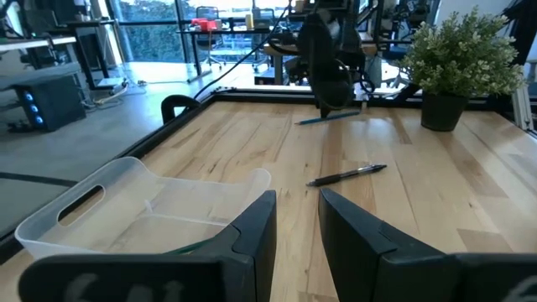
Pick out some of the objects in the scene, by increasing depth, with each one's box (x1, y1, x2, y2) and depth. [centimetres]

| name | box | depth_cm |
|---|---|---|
| clear plastic bin | [15, 158, 271, 259] | 36.6 |
| black pen | [306, 164, 387, 187] | 43.3 |
| potted plant | [402, 6, 524, 131] | 48.2 |
| black computer tower | [13, 76, 86, 131] | 279.3 |
| office chair | [18, 9, 68, 68] | 322.7 |
| office chair | [196, 7, 226, 70] | 431.7 |

